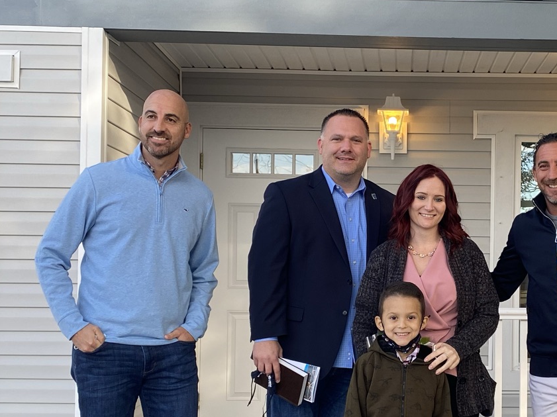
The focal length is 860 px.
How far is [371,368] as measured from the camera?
2763 millimetres

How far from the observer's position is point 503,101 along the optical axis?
19.9 ft

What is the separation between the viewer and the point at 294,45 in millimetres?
4848

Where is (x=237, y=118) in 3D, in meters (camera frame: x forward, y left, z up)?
(6.33, 0.27, 0.62)

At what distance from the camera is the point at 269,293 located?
3.14m

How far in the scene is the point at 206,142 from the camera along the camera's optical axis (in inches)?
250

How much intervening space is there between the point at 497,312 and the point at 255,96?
3734mm

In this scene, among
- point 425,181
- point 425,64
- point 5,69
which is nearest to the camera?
point 425,181

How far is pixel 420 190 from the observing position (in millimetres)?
2833

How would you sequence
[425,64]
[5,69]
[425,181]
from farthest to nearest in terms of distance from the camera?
[425,64], [5,69], [425,181]

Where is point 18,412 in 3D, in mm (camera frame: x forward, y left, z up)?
(4609, 1299, -1048)

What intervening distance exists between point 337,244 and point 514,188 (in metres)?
3.23

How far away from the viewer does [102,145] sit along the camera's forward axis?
469 cm

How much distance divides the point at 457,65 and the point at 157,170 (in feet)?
10.5

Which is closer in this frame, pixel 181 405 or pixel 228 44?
pixel 181 405

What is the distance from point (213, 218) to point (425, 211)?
871 millimetres

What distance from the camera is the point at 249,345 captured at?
20.3ft

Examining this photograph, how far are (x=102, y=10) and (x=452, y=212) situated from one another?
2500 mm

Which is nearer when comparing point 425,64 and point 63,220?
point 63,220

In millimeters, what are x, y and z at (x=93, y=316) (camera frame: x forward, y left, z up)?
(3126, 630, -381)

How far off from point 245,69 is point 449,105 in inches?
57.0

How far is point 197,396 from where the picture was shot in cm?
308
